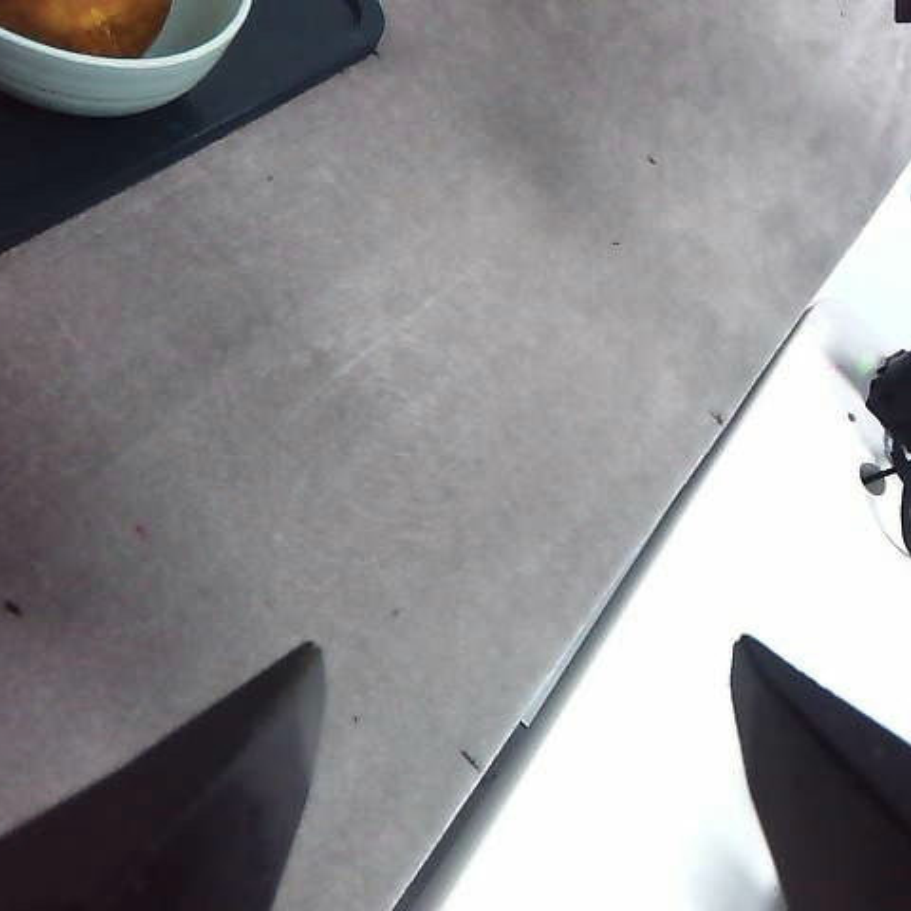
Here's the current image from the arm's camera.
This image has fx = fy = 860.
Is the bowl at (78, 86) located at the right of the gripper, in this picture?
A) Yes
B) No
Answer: B
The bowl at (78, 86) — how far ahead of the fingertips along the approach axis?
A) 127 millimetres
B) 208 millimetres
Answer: B
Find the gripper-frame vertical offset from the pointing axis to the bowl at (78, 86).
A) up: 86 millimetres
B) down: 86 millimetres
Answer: A
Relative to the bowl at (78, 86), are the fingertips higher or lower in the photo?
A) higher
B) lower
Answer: B
